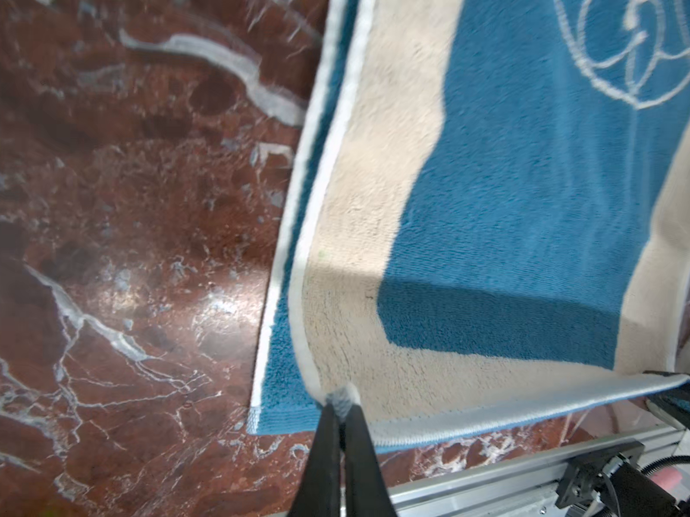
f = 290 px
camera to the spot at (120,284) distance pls Roughly 12cm.
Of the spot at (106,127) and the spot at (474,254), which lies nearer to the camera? The spot at (106,127).
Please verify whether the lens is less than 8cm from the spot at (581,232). No.
